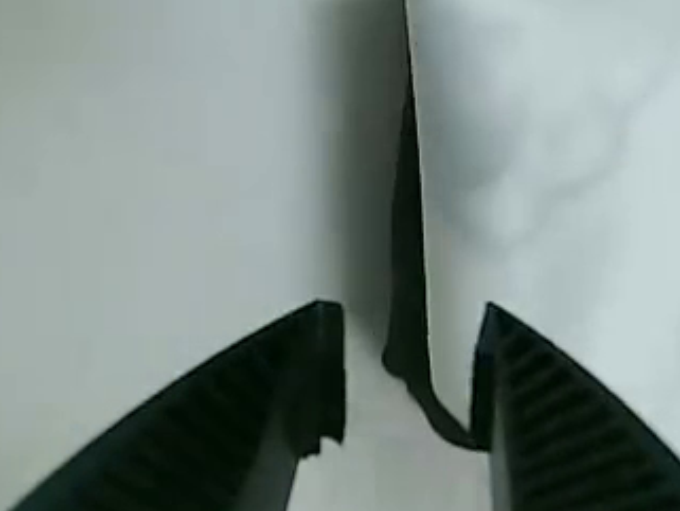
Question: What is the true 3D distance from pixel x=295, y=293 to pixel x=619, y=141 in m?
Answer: 0.097 m

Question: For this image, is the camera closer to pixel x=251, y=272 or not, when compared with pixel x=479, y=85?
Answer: no

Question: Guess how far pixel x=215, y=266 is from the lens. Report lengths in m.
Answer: 0.265 m

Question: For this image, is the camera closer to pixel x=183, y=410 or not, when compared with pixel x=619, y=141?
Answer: yes

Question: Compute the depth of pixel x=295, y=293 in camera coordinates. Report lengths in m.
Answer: 0.266 m

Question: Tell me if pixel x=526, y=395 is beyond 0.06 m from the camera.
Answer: yes

